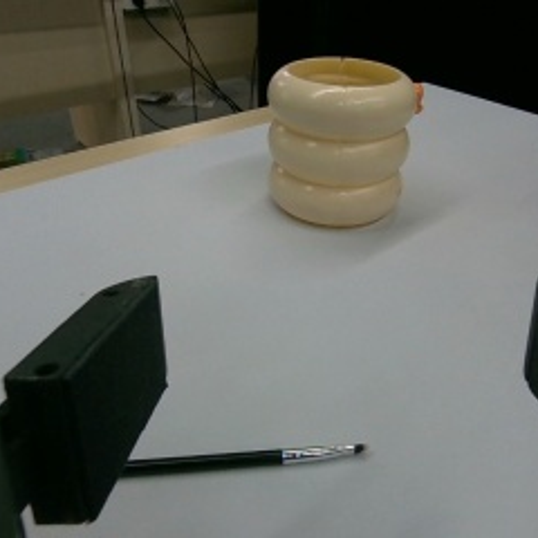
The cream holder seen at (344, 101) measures 10 centimetres across.
